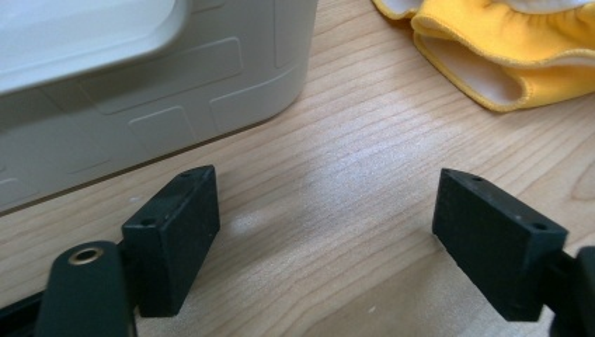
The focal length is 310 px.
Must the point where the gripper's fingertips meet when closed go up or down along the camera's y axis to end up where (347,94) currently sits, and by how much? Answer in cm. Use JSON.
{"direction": "up", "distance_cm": 4.0}

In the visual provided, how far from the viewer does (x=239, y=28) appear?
7.9 cm

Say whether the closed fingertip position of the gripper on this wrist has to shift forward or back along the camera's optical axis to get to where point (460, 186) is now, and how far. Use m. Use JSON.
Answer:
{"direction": "back", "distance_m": 0.035}

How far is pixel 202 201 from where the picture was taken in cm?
7.8

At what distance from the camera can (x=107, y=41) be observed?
69 mm

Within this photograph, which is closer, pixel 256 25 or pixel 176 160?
pixel 256 25

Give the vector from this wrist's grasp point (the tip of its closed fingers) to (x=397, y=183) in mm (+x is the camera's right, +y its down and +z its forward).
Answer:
(28, -2, 0)

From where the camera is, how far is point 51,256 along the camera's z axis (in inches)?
3.77

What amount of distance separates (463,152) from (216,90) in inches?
3.83

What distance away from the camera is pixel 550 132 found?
0.421 feet

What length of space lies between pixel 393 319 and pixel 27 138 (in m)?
0.113

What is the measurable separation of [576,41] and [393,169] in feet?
0.298

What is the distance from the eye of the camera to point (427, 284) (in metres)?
0.097

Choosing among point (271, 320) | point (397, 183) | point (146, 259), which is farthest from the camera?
point (397, 183)

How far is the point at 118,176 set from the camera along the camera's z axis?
0.361 ft

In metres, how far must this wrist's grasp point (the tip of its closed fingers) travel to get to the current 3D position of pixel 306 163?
0.012

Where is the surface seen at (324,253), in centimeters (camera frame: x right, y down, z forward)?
(0.9, 2.8, 10.0)

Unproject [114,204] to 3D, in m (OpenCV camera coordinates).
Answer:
(-0.064, 0.012, 0.105)

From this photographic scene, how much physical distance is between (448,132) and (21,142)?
0.143 meters

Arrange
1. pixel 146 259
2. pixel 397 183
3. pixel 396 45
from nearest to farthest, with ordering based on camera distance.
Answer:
1. pixel 146 259
2. pixel 397 183
3. pixel 396 45

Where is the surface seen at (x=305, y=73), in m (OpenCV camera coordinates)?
(0.003, -0.037, 0.119)

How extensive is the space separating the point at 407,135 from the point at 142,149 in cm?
10.0

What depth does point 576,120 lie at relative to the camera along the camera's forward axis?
0.132 metres

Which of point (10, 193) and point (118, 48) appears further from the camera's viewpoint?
point (10, 193)

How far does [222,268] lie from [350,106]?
0.082 meters

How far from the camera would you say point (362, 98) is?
13.3 cm

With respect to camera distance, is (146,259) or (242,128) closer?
(146,259)
